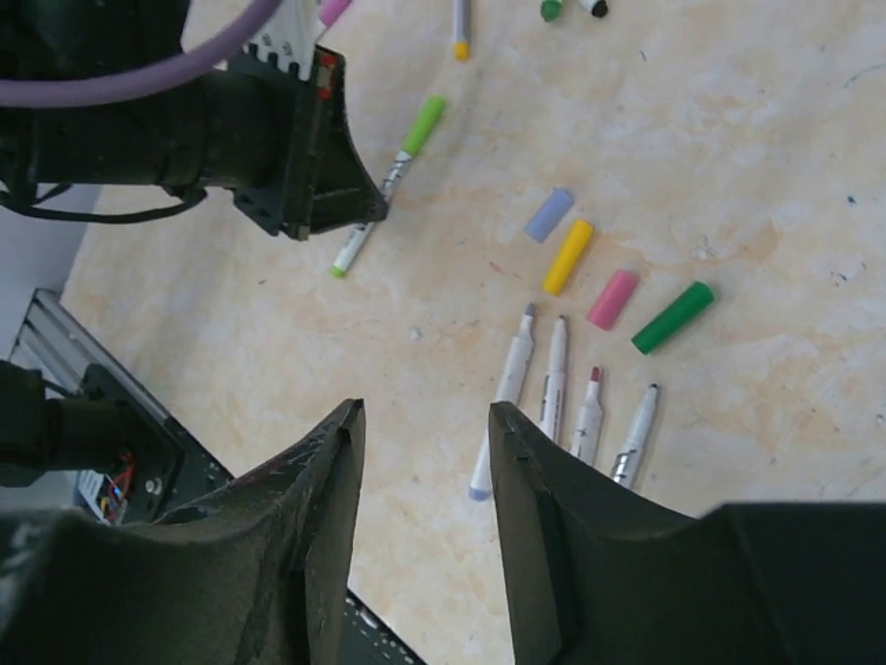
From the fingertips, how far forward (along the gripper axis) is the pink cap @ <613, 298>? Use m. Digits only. 0.111
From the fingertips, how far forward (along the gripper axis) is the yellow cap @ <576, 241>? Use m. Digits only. 0.142
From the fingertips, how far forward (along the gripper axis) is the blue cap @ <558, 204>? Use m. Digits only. 0.169
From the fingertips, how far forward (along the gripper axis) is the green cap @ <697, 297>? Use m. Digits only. 0.094
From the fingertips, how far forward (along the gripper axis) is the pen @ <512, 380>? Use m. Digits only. 0.092
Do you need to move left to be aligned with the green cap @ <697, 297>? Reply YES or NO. NO
